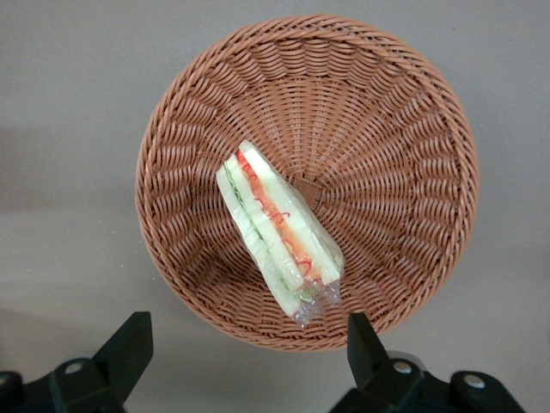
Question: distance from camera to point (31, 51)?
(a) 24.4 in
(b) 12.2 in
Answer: b

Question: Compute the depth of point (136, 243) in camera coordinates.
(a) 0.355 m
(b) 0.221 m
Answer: a

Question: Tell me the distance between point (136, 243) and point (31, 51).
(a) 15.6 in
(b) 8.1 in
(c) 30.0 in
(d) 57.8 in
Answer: b

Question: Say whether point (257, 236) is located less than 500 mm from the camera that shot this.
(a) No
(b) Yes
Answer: b

